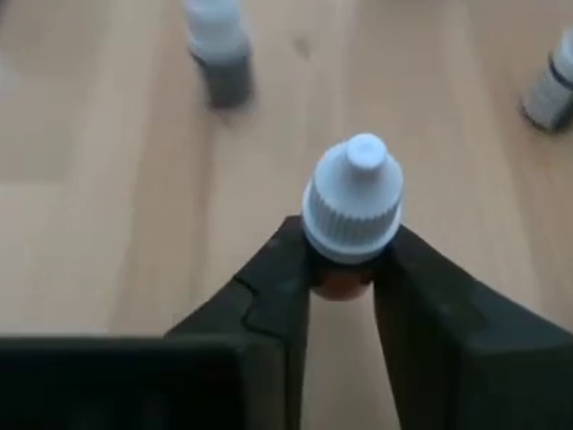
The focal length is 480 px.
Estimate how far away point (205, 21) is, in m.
0.132
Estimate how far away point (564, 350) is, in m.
0.042
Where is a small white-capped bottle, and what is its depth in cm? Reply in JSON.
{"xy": [218, 41], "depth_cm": 13.7}
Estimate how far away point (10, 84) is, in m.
0.168
